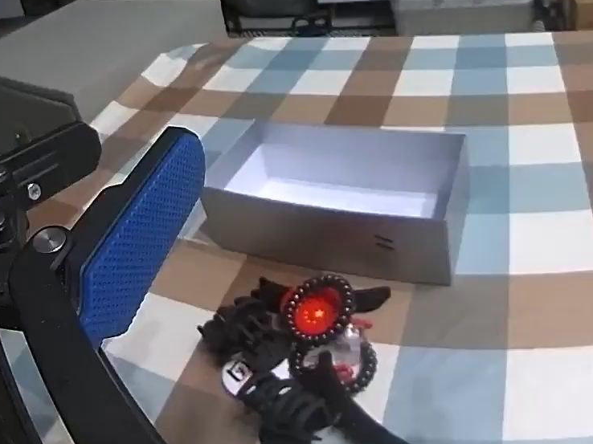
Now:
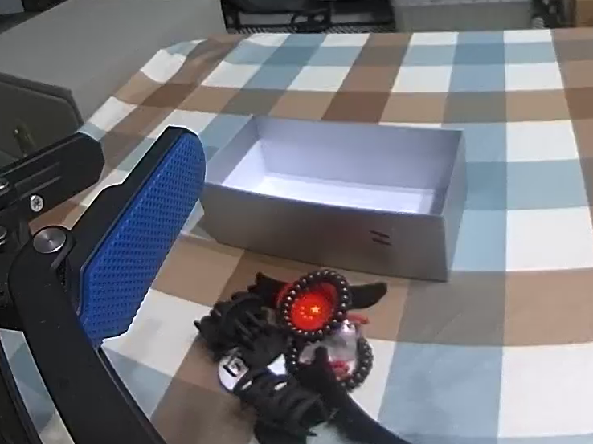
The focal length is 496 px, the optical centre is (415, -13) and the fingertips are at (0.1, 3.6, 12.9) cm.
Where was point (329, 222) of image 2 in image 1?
[331, 227]
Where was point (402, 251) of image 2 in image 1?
[406, 255]
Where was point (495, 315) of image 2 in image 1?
[499, 319]
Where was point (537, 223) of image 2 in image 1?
[539, 226]
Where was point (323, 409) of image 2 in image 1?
[327, 414]
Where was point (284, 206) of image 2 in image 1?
[287, 210]
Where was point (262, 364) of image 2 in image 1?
[266, 368]
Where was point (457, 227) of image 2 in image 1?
[460, 231]
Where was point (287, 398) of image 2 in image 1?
[291, 403]
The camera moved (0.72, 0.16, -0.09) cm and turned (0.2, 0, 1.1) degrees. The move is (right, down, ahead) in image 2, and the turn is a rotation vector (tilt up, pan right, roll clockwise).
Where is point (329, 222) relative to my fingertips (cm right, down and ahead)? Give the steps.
Match in image 1: (331, 227)
Lens distortion: too large to triangulate
Estimated depth ≈ 29.0 cm
Right of the camera ≈ -5.6 cm
Down from the camera ≈ 15.1 cm
Offset = (right, down, depth) − fingertips = (-5.6, 15.1, 29.0) − (0.1, 3.6, 12.9) = (-5.7, 11.5, 16.1) cm
Would the fingertips close on that exact spot? no
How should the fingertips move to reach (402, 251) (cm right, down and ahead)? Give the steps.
Match in image 1: (406, 255)
Lens distortion: too large to triangulate
Estimated depth ≈ 28.5 cm
Right of the camera ≈ -0.8 cm
Down from the camera ≈ 16.9 cm
Offset = (right, down, depth) − fingertips = (-0.8, 16.9, 28.5) − (0.1, 3.6, 12.9) = (-0.9, 13.3, 15.6) cm
Would the fingertips close on that exact spot? no
